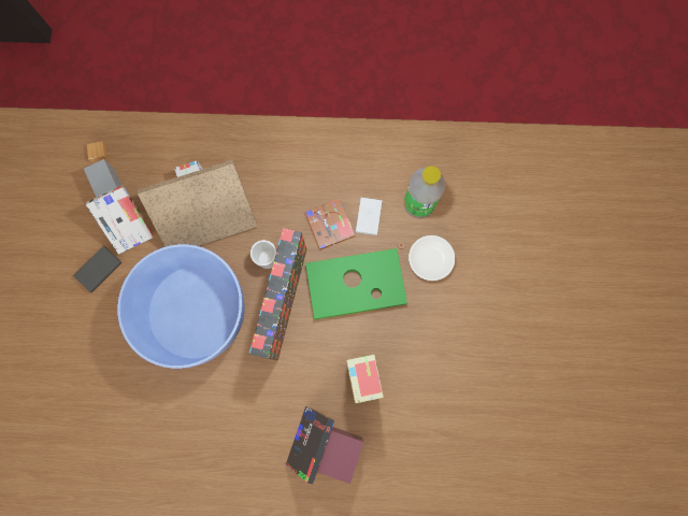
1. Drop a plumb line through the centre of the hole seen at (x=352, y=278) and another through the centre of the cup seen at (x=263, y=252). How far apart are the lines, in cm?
16.3
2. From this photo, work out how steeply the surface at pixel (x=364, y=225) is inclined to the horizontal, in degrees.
0
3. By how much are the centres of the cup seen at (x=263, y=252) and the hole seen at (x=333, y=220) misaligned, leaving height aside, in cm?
14.3
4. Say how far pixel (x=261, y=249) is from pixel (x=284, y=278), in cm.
15.3
